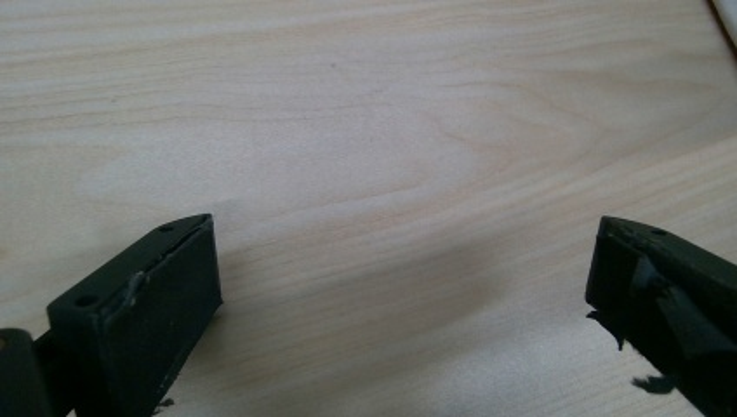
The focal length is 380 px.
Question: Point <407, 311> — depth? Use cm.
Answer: 11.0 centimetres

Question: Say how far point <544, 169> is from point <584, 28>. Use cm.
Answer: 6.2 centimetres

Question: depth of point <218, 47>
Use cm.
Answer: 11.8 centimetres

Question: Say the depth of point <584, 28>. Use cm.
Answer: 14.2 centimetres

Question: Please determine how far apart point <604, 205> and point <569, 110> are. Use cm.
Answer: 3.6 centimetres

